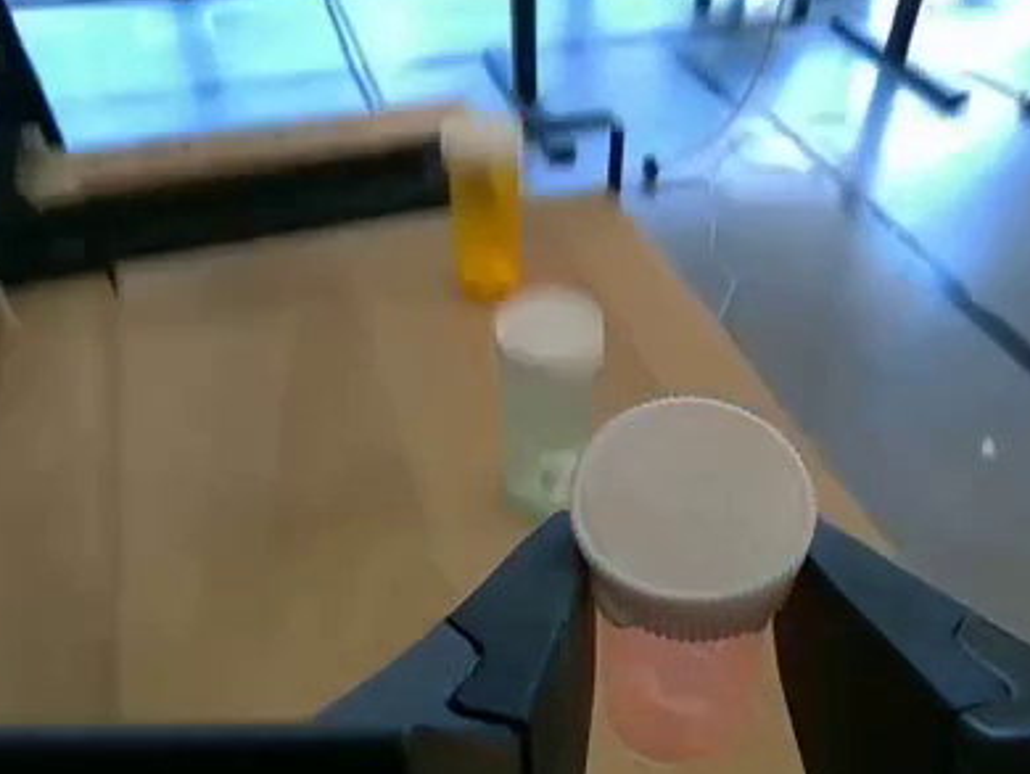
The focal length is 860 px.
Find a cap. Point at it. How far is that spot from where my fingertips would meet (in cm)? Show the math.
Where the fingertips would meet: at (692, 544), depth ~ 10.9 cm
Cap: at (693, 490), depth ~ 8.6 cm
Forward = object depth - fingertip depth = 8.6 - 10.9 = -2.3 cm
Right of the fingertips ~ -0.2 cm
Down from the fingertips ~ -0.9 cm
Distance = sqrt(forward**2 + right**2 + down**2) = sqrt((-2.3)**2 + (-0.2)**2 + (-0.9)**2) = 2.5 cm
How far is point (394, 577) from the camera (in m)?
0.223
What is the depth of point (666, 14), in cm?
323.7
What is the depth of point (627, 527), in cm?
8.4
